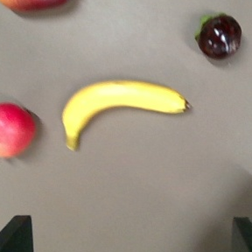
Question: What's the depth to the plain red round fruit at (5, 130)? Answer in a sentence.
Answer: The depth is 487 millimeters.

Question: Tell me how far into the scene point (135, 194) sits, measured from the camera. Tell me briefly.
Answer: Depth: 524 millimeters.

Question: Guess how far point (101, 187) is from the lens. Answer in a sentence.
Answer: I'd say 534 millimeters.

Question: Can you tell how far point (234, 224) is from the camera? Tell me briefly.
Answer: 143 millimeters.

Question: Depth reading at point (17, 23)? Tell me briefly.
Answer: Around 535 millimeters.

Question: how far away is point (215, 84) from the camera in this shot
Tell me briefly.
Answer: 486 millimeters or so.

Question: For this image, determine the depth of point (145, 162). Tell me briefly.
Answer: 517 millimeters or so.

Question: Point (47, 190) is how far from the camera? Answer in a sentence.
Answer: It's roughly 551 millimeters from the lens.

